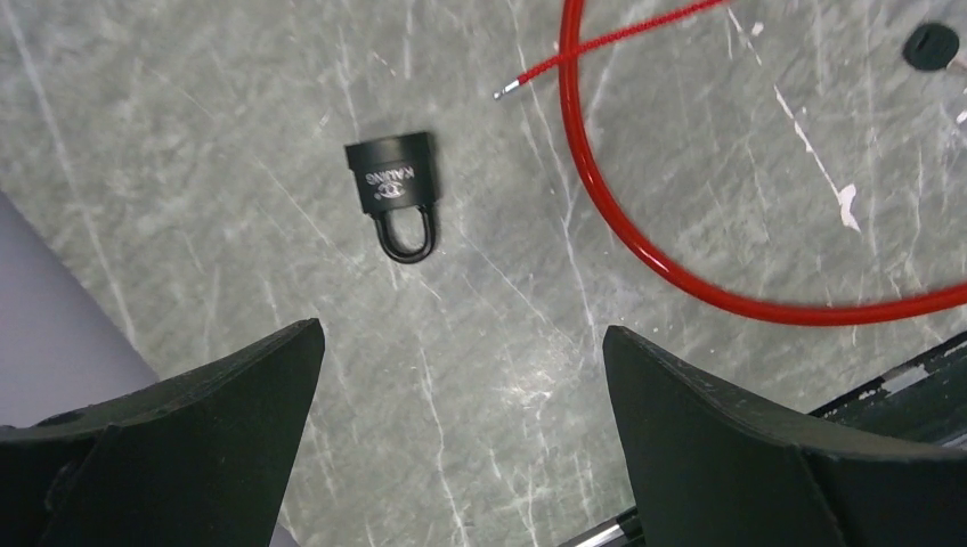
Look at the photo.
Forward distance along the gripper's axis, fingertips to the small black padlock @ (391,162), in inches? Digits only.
7.1
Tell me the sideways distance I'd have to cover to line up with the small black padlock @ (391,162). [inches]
2.2 to the left
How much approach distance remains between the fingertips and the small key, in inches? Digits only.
8.8
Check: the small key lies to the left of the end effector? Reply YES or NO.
NO
